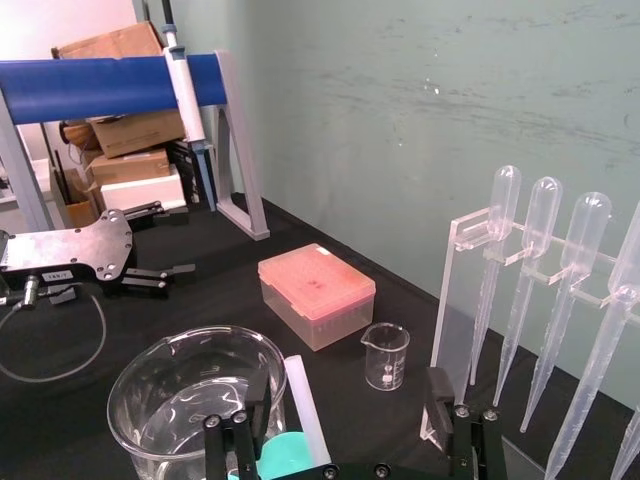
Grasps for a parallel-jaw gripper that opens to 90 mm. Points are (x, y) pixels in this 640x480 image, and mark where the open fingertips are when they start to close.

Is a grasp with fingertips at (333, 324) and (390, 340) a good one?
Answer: No

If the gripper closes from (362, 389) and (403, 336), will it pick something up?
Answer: Yes

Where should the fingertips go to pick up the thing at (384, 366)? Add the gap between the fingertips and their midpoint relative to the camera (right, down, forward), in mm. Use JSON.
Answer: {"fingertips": [[350, 356], [418, 365]], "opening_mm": 63, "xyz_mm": [56, 107, 366]}

